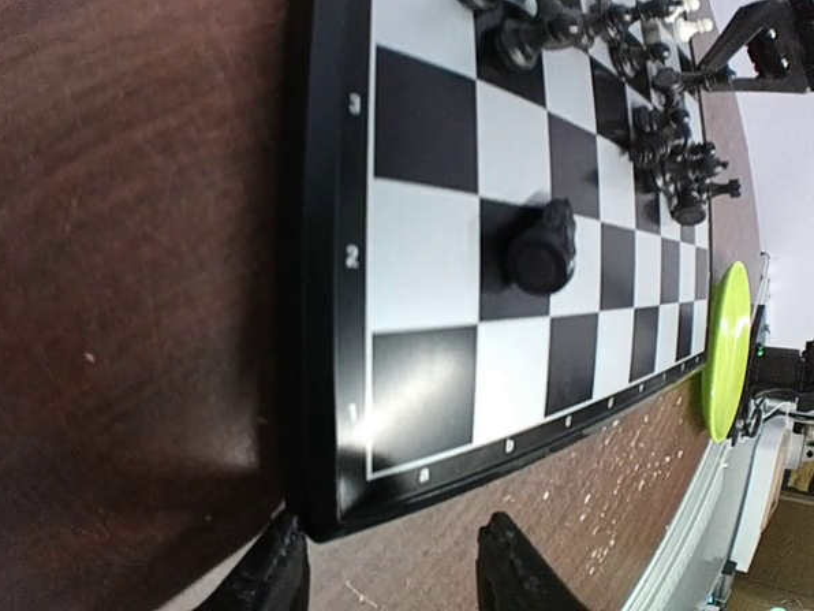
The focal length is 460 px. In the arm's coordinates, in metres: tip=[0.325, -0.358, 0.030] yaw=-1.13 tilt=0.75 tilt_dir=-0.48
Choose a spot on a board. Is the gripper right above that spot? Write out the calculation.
Board: at (433, 377)
Spot straight below the gripper: (380, 526)
Gap right in the image ≈ 0.014 m
Gap up in the image ≈ 0.034 m
Image right, in the arm's axes = (cos(yaw), sin(yaw)) = (cos(-1.13), sin(-1.13)) = (0.427, -0.904)
Image up, in the arm's axes = (-sin(yaw), cos(yaw)) = (0.904, 0.427)
Move = gap right × image right + gap up × image up = 0.014 × (0.427, -0.904) + 0.034 × (0.904, 0.427) = (0.037, 0.002) m
Target = tip + move = (0.325, -0.358) + (0.037, 0.002) = (0.362, -0.356) m
Distance to move = √(0.037² + 0.002²) = 0.037 m
Lined up (within 0.02 m)? 0.037 ≥ 0.02, so no
